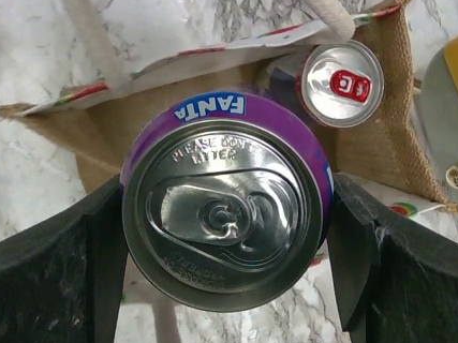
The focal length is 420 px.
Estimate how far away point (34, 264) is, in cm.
7.5
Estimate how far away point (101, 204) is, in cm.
11.1
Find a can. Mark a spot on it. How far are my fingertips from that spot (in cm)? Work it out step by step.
Where the fingertips would meet: at (230, 180), depth ~ 14.9 cm
Can: at (227, 180), depth ~ 11.1 cm
Ahead = object depth - fingertip depth = 11.1 - 14.9 = -3.8 cm
Right of the fingertips ~ 0.1 cm
Down from the fingertips ~ -0.4 cm
Total distance = sqrt(ahead**2 + right**2 + down**2) = sqrt((-3.8)**2 + 0.1**2 + (-0.4)**2) = 3.8 cm
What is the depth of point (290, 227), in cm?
11.3
